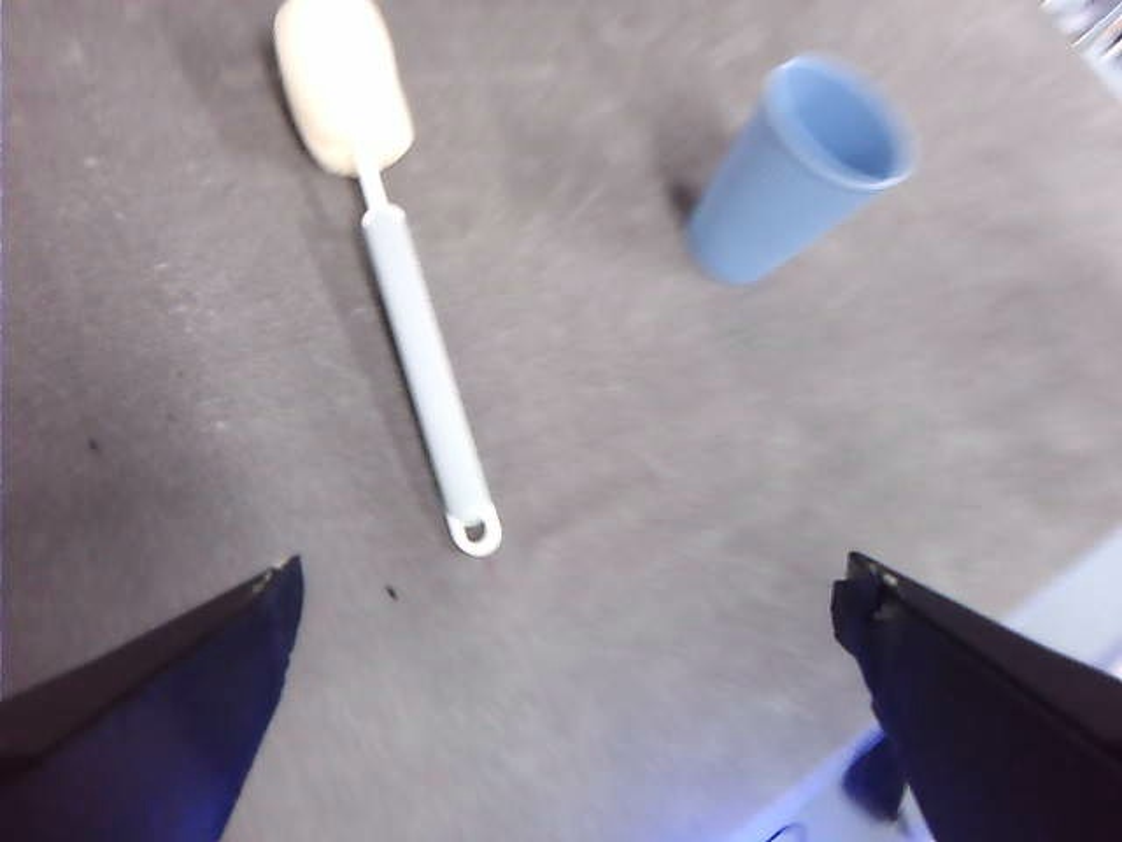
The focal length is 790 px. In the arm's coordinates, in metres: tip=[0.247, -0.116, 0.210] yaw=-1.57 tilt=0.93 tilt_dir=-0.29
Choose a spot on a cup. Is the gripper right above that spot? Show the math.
Cup: pixel (847, 123)
Where the gripper would land: (387, 746)
Offset right in the picture ≈ 0.203 m
Offset up in the picture ≈ 0.317 m
Picture right, in the arm's axes = (cos(yaw), sin(yaw)) = (cos(-1.57), sin(-1.57)) = (0.001, -1.000)
Picture up, in the arm's axes = (-sin(yaw), cos(yaw)) = (1.000, 0.001)
Move = offset right × picture right + offset up × picture up = 0.203 × (0.001, -1.000) + 0.317 × (1.000, 0.001) = (0.317, -0.203) m
Target = tip + move = (0.247, -0.116) + (0.317, -0.203) = (0.564, -0.319) m
Length of the move = √(0.317² + (-0.203)²) = 0.376 m
Lined up (within 0.02 m)? 0.376 ≥ 0.02, so no
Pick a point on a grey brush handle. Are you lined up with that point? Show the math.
Grey brush handle: pixel (468, 509)
Where the gripper would land: (387, 746)
Offset right in the picture ≈ 0.022 m
Offset up in the picture ≈ 0.091 m
Picture right, in the arm's axes = (cos(yaw), sin(yaw)) = (cos(-1.57), sin(-1.57)) = (0.001, -1.000)
Picture up, in the arm's axes = (-sin(yaw), cos(yaw)) = (1.000, 0.001)
Move = offset right × picture right + offset up × picture up = 0.022 × (0.001, -1.000) + 0.091 × (1.000, 0.001) = (0.091, -0.022) m
Target = tip + move = (0.247, -0.116) + (0.091, -0.022) = (0.338, -0.138) m
Length of the move = √(0.091² + (-0.022)²) = 0.094 m
Lined up (within 0.02 m)? 0.094 ≥ 0.02, so no
